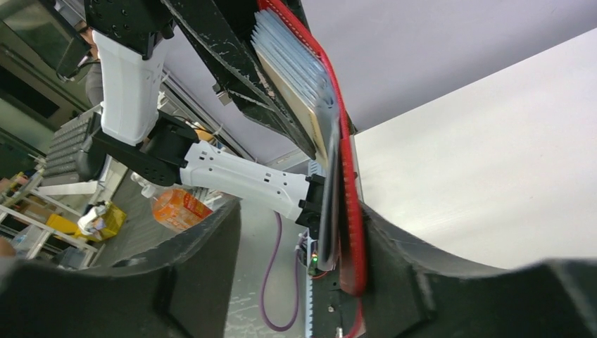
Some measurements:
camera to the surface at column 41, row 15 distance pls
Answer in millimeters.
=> 472
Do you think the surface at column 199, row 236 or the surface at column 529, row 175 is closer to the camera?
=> surface at column 199, row 236
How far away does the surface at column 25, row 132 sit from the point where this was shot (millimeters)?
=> 4134
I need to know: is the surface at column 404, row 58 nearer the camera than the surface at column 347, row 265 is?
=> Nope
